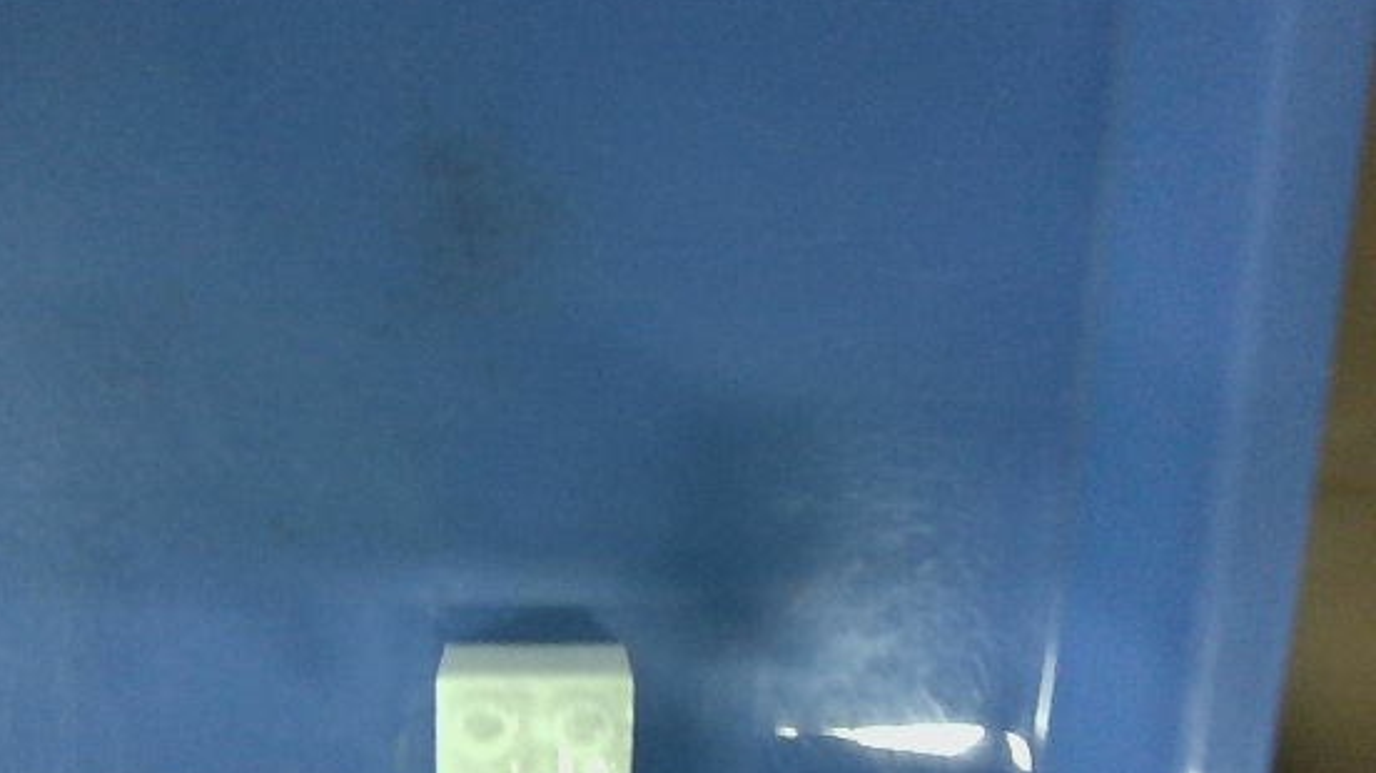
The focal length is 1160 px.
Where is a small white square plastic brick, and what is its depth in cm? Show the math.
Pixel: (532, 719)
Edge pixels: (437, 751), (631, 751)
Span in the image = 631 - 437 = 194 px
Real span ~ 3.3 cm
Depth = focal length * real span / span in the image = 1160 * 3.3 / 194 = 19.7 cm
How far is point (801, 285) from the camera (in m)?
0.202
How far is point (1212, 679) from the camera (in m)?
0.186
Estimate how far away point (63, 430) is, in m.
0.203
